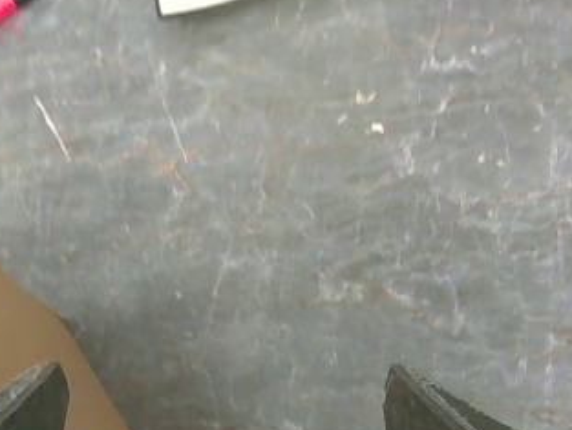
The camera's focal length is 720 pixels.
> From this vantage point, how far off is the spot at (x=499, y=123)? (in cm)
42.2 cm
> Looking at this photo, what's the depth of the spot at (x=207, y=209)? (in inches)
17.5 in
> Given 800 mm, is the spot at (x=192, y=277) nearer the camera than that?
yes
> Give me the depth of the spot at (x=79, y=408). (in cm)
32.7 cm
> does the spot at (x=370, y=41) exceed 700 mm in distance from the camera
no
